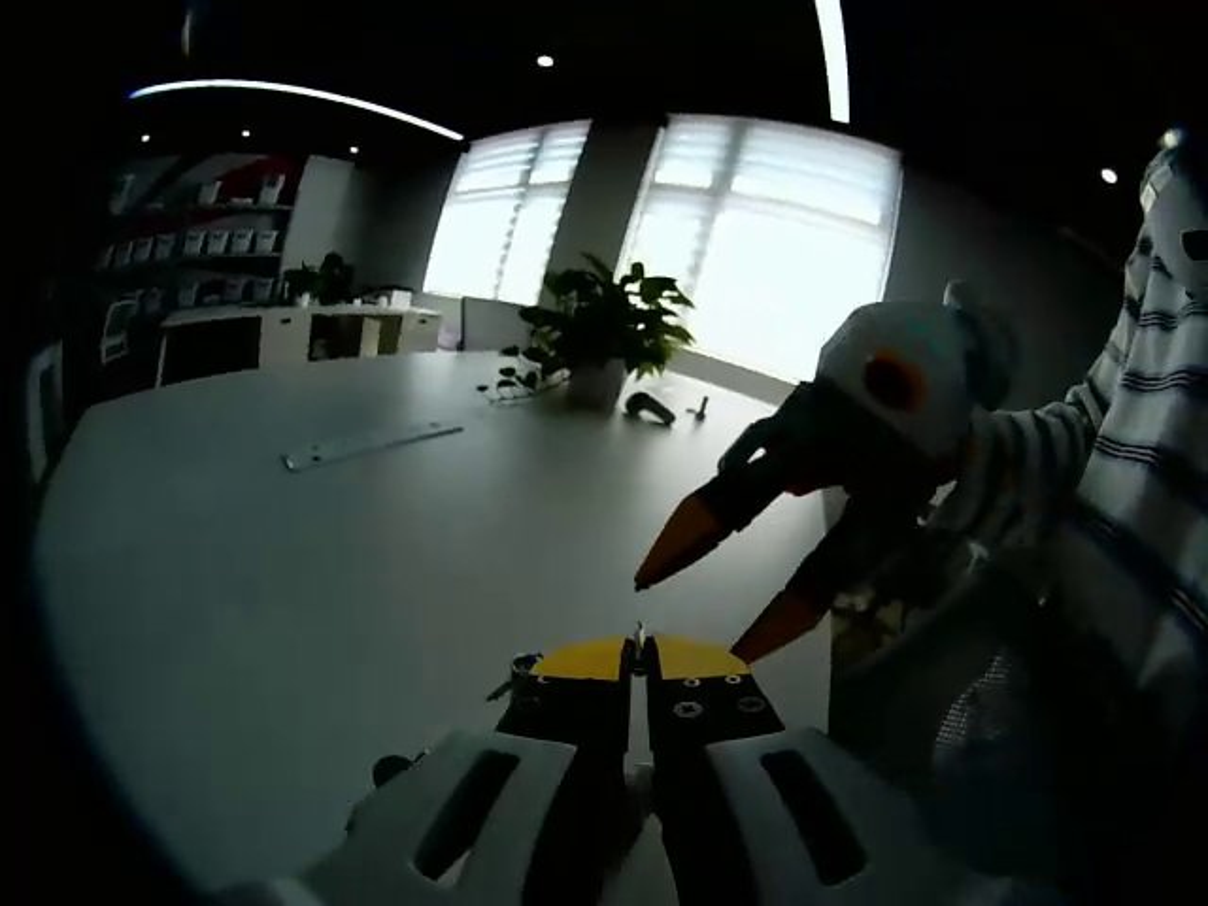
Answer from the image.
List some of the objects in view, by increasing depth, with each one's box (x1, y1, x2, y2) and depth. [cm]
green potted plant: [496, 253, 693, 410]; 87.3 cm
small black object: [625, 391, 676, 427]; 96.1 cm

